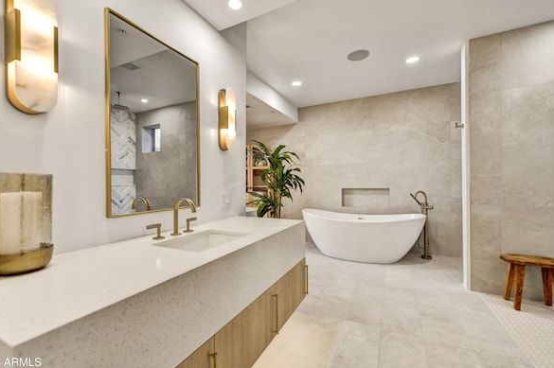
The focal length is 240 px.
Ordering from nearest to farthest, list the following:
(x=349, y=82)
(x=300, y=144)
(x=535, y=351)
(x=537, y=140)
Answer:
1. (x=535, y=351)
2. (x=537, y=140)
3. (x=349, y=82)
4. (x=300, y=144)

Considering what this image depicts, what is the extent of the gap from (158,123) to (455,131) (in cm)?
413

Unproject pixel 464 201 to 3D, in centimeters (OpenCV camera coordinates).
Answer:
(210, 20, 270)

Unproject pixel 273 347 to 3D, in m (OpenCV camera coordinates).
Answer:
(-0.03, 1.20, 1.79)

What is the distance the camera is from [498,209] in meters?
2.49

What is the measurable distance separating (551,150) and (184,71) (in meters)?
3.35

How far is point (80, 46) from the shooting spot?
1.16m

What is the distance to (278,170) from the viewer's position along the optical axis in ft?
8.57

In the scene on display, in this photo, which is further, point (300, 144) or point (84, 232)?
point (300, 144)

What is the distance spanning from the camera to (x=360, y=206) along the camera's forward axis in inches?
172

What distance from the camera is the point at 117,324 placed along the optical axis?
63 centimetres

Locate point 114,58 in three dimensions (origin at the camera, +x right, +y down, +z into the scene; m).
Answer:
(-0.89, -0.69, 1.31)

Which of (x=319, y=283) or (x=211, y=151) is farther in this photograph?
(x=319, y=283)

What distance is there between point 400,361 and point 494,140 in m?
2.33

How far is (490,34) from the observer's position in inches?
97.2

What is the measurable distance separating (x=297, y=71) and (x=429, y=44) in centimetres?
156

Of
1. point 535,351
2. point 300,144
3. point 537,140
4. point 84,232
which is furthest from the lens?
point 300,144

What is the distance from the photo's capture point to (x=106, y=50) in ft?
4.12

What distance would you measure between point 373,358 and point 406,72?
344cm

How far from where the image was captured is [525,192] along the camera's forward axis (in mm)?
2375

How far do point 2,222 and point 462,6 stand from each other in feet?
10.8

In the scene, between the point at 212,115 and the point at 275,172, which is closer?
the point at 212,115

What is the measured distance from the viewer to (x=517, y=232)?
2423 mm
